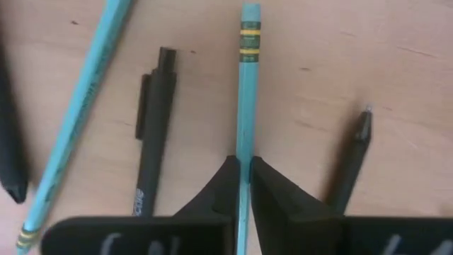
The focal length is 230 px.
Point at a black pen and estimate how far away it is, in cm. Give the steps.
Position in the image: (153, 134)
Endpoints: (135, 129), (166, 134)
Span in pixels = sqrt((166 - 135)**2 + (134 - 129)**2) = 31 px
True span ~ 1.4 cm
Distance from the camera = focal length * true span / span in pixels = 230 * 1.4 / 31 = 10.4 cm
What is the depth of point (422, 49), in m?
0.091
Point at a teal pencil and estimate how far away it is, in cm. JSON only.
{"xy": [245, 106], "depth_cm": 9.6}
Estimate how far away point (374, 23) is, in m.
0.087
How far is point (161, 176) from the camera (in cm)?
11.2
